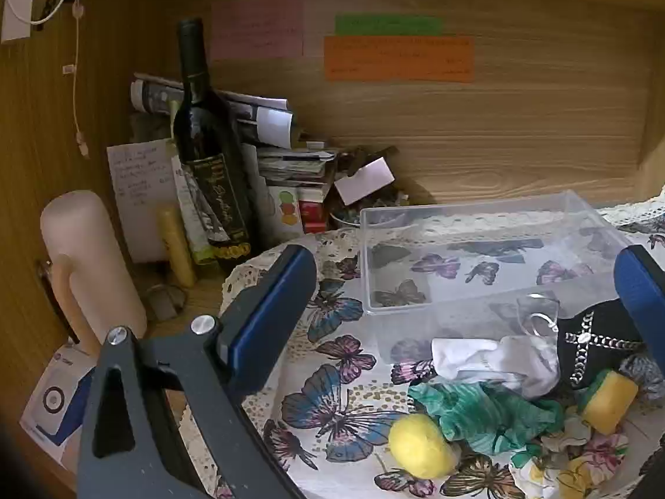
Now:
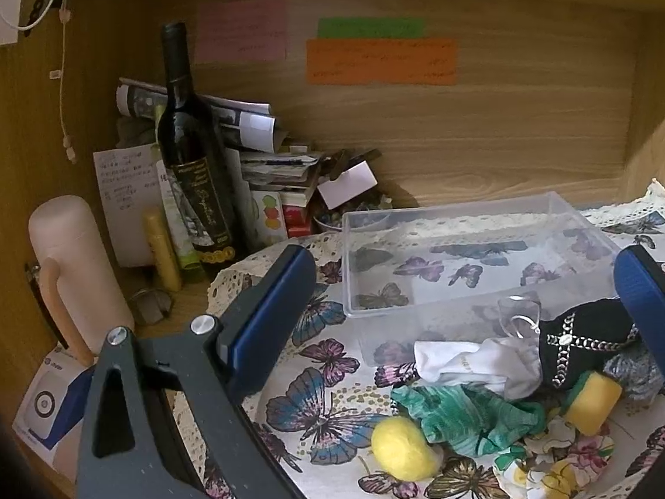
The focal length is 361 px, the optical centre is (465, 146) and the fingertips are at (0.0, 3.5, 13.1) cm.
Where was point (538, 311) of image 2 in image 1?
[556, 309]
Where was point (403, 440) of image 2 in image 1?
[421, 437]
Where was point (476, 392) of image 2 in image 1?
[494, 390]
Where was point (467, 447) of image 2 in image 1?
[484, 445]
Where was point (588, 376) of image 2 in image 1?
[605, 375]
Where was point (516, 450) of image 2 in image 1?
[533, 447]
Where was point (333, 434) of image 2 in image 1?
[350, 431]
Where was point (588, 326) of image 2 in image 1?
[605, 325]
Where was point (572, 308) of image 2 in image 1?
[591, 307]
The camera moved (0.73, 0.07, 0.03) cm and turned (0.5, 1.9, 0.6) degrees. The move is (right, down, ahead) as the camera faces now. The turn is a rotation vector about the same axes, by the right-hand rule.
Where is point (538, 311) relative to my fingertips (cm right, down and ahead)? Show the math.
In image 1: (556, 309)
Lens distortion: too large to triangulate
Estimated depth ≈ 28.6 cm
Right of the camera ≈ 6.3 cm
Down from the camera ≈ 14.3 cm
Offset = (right, down, depth) − fingertips = (6.3, 14.3, 28.6) − (0.0, 3.5, 13.1) = (6.3, 10.8, 15.5) cm
Between the fingers? no
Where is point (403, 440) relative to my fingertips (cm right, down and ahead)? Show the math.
In image 1: (421, 437)
Lens distortion: too large to triangulate
Estimated depth ≈ 15.8 cm
Right of the camera ≈ -3.7 cm
Down from the camera ≈ 17.4 cm
Offset = (right, down, depth) − fingertips = (-3.7, 17.4, 15.8) − (0.0, 3.5, 13.1) = (-3.7, 13.9, 2.7) cm
Between the fingers? no
